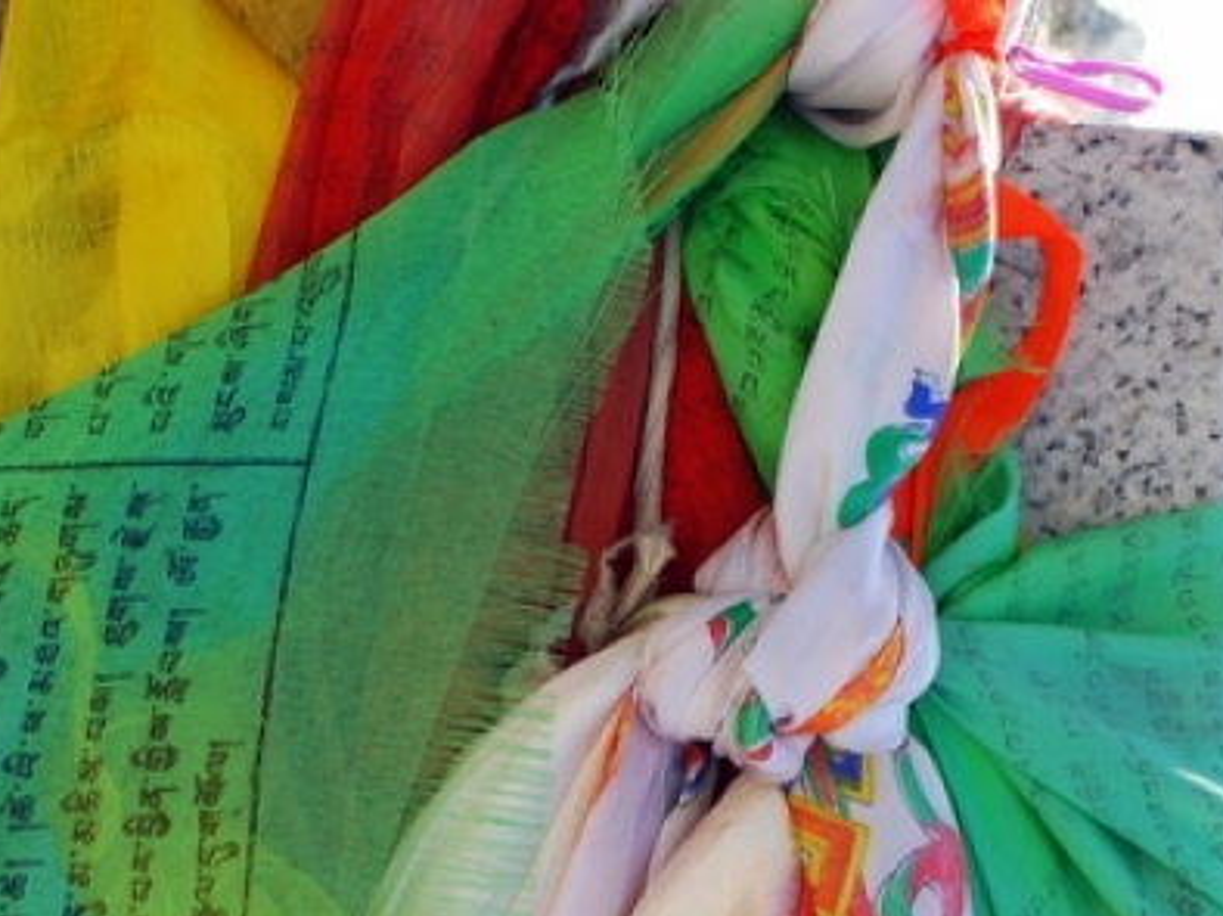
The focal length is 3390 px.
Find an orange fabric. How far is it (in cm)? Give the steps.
Location: (1007, 386)
Edge pixels: (914, 557), (1066, 225)
Span in the image = √((1066 - 914)² + (557 - 225)²) = 365 px
Actual span ≈ 11.5 cm
Depth = focal length · actual span / span in the image = 3390 · 11.5 / 365 = 106.8 cm
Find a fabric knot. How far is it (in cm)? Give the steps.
Location: (793, 650)
Edge pixels: (640, 700), (929, 607)
Span in the image = √((929 - 640)² + (700 - 607)²) = 304 px
Actual span ≈ 9.4 cm
Depth = focal length · actual span / span in the image = 3390 · 9.4 / 304 = 104.8 cm
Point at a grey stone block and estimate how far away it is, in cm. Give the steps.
Location: (1171, 330)
Edge pixels: (1162, 131), (1174, 507)
Span in the image = √((1174 - 1162)² + (507 - 131)²) = 376 px
Actual span ≈ 12.0 cm
Depth = focal length · actual span / span in the image = 3390 · 12.0 / 376 = 108.2 cm
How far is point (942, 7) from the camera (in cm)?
103.6
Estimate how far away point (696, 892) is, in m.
1.08
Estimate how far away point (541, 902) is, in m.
1.08
